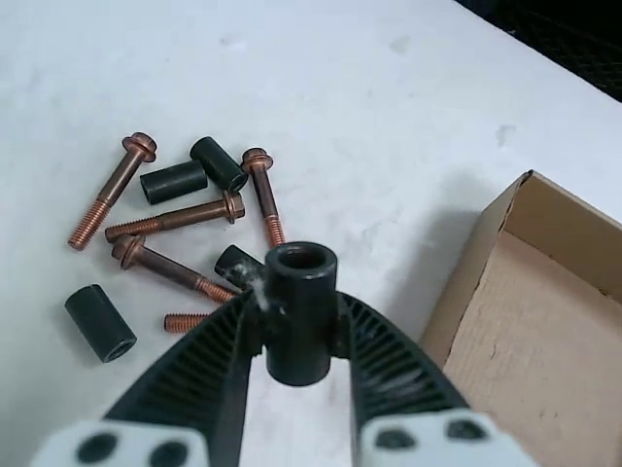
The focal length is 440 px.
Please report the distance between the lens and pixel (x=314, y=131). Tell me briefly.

Around 304 mm.

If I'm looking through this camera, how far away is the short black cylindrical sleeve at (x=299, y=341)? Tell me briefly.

It's about 119 mm away.

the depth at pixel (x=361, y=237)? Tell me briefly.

Around 273 mm.

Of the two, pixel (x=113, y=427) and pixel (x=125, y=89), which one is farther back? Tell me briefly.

The more distant is pixel (x=125, y=89).

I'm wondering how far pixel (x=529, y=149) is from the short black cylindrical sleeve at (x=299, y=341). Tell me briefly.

Straight line: 288 mm.

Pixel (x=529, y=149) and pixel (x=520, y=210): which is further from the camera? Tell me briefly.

It would be pixel (x=529, y=149).

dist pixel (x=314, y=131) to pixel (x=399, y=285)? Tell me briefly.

Close to 121 mm.

